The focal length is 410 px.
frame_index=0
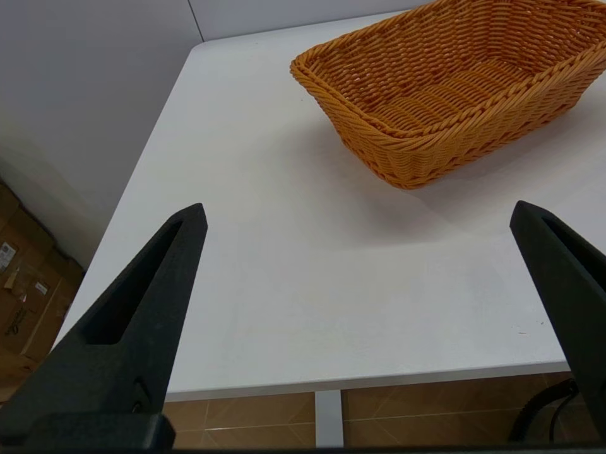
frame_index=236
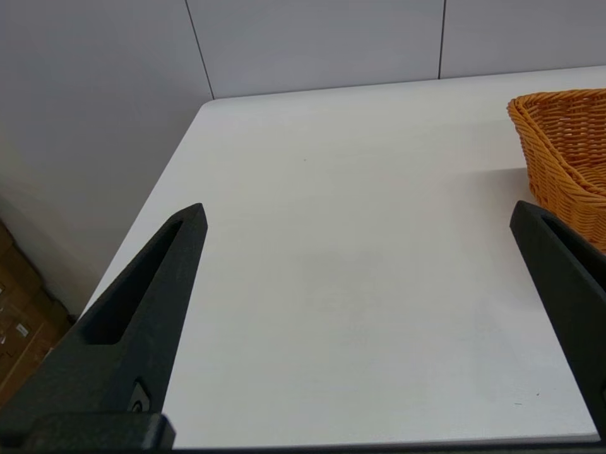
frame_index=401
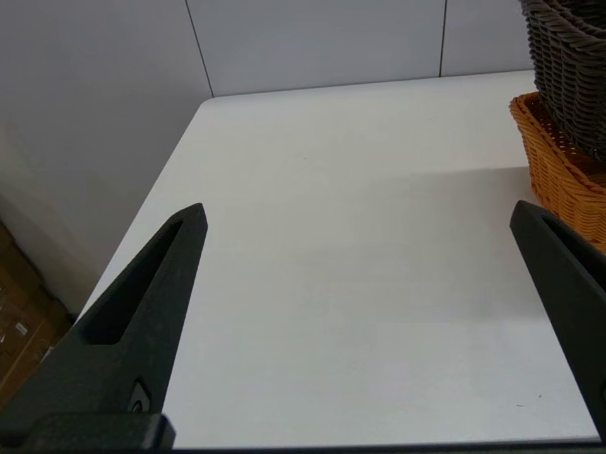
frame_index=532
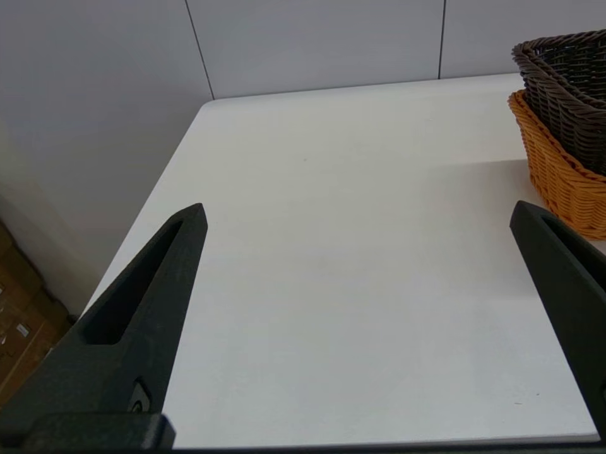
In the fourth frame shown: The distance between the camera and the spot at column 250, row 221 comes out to 45.5 cm.
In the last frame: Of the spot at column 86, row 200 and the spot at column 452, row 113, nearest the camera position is the spot at column 452, row 113.
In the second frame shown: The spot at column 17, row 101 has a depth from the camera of 75.7 cm.
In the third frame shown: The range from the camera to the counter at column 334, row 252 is 39.7 cm.
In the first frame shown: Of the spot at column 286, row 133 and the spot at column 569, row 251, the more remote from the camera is the spot at column 286, row 133.
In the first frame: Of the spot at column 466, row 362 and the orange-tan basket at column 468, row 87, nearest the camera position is the spot at column 466, row 362.
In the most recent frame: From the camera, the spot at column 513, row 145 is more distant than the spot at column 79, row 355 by 42.8 cm.
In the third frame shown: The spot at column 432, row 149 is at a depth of 51.3 cm.
